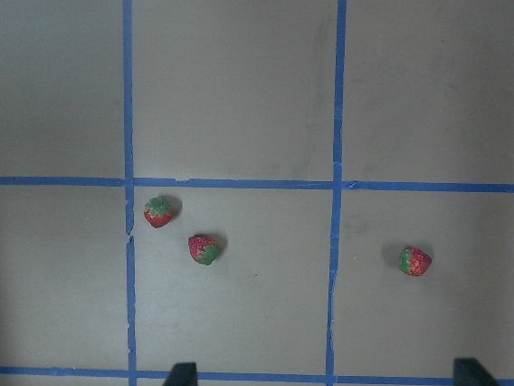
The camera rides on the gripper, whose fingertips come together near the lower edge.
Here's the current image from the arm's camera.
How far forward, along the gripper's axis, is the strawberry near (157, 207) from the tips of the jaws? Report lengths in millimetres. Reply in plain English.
The strawberry near (157, 207) is 310 millimetres ahead.
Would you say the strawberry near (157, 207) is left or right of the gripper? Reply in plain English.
I'm going with left.
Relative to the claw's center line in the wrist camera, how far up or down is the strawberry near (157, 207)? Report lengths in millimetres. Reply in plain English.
38 millimetres up.
